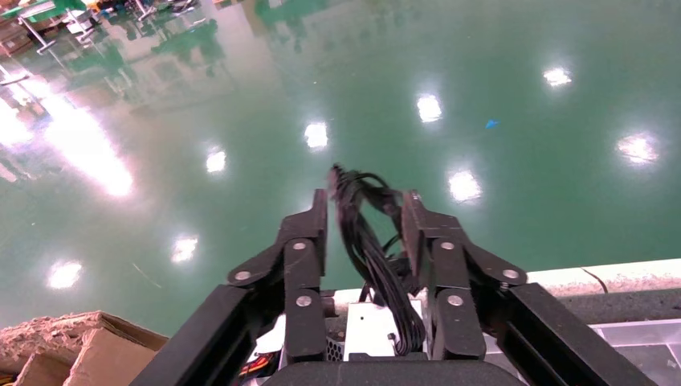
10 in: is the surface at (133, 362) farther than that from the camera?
Yes
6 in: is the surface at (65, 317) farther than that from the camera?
Yes
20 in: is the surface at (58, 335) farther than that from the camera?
No
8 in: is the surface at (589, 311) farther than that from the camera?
Yes
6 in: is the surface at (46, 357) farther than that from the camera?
Yes
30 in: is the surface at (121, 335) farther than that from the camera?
No
